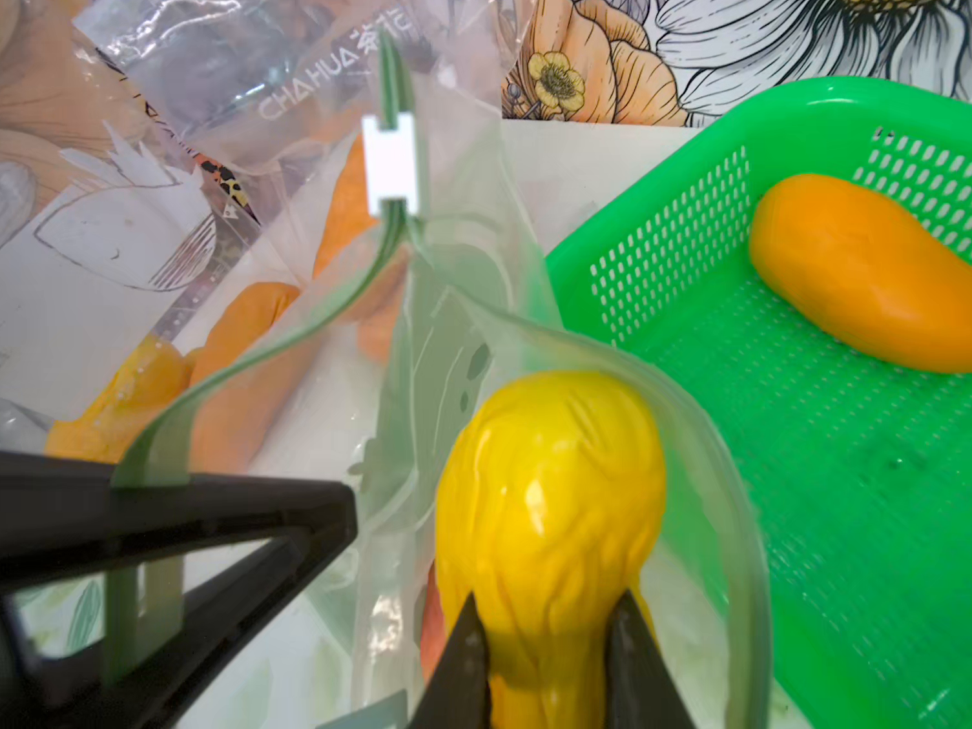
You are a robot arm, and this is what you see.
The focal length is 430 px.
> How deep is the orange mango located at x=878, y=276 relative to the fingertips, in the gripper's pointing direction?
0.161m
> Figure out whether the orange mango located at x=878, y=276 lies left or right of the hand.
Right
